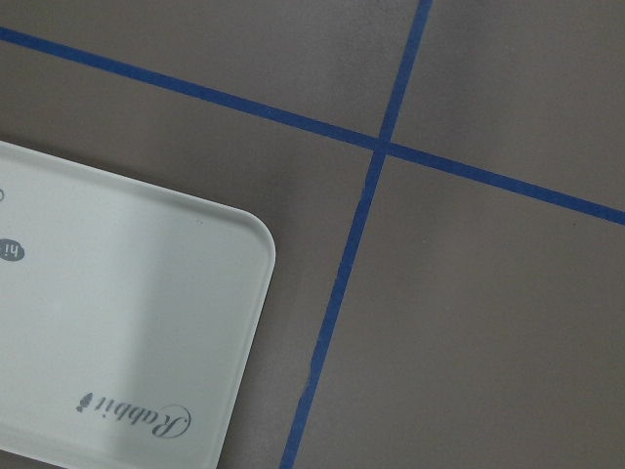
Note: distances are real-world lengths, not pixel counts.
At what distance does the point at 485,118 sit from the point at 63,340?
0.374 m

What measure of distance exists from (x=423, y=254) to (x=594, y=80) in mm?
194

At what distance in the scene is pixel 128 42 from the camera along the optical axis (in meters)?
0.355

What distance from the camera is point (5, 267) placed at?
35.2cm

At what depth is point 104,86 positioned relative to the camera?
1.165 ft

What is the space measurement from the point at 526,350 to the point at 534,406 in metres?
0.045

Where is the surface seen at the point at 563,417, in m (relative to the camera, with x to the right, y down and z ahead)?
(0.199, 0.146, 0.355)

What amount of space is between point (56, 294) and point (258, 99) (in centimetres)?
22.0

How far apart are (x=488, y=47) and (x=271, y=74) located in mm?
173

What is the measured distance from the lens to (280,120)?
1.167 ft

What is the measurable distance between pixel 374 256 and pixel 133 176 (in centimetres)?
20.0

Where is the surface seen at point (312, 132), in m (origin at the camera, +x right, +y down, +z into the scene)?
(-0.001, -0.079, 0.356)

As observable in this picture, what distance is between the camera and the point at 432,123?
14.02 inches

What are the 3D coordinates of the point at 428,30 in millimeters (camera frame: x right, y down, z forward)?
(91, -160, 357)

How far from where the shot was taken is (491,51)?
357 millimetres

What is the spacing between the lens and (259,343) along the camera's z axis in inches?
13.92

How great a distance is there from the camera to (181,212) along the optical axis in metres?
0.352

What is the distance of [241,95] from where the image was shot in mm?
356
